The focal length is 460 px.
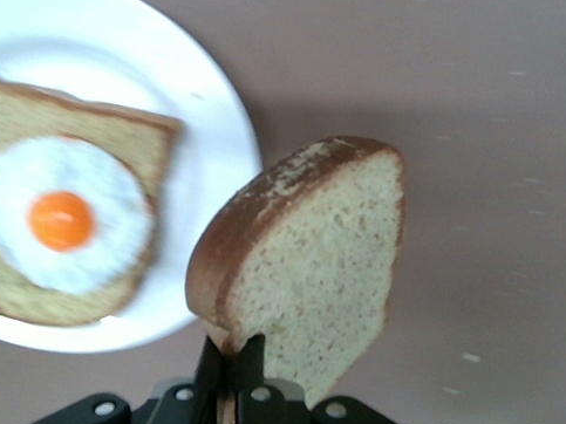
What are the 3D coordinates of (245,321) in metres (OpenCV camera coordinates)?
(-0.012, 0.035, 0.145)

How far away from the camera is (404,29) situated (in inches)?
10.34

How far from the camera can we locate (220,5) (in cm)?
24.6

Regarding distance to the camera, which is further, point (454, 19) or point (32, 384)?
point (32, 384)

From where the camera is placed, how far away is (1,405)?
0.346 meters

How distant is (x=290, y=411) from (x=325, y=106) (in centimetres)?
19.8

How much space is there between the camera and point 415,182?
0.304 metres

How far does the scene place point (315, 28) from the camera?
0.257m

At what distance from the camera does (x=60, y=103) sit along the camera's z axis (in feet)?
0.773

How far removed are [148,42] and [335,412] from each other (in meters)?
0.195

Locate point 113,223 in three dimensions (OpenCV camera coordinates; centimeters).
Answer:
(-9.5, 0.6, 25.1)

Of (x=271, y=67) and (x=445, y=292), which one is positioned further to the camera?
(x=445, y=292)

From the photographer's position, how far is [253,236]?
0.134m

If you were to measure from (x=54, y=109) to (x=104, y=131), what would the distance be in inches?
1.13

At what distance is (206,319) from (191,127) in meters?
0.136

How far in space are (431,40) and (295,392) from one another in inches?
8.66

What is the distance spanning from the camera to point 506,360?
1.246ft

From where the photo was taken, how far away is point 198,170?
258mm

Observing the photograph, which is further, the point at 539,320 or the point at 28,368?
the point at 539,320

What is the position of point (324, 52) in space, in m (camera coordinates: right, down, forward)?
(0.024, -0.094, 0.263)

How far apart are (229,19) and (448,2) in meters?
0.126

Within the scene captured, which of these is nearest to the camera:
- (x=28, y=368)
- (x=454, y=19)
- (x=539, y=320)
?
(x=454, y=19)

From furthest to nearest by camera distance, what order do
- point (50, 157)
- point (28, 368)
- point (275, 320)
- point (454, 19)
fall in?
1. point (28, 368)
2. point (454, 19)
3. point (50, 157)
4. point (275, 320)
